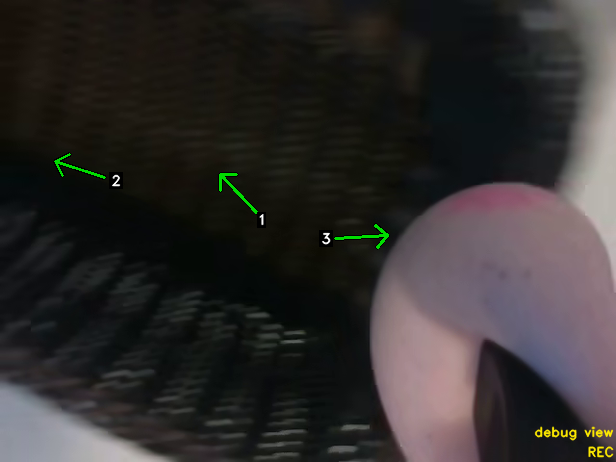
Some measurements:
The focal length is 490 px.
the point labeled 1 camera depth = 24.1 cm
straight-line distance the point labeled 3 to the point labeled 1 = 8.6 cm
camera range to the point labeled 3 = 23.5 cm
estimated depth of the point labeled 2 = 25.0 cm
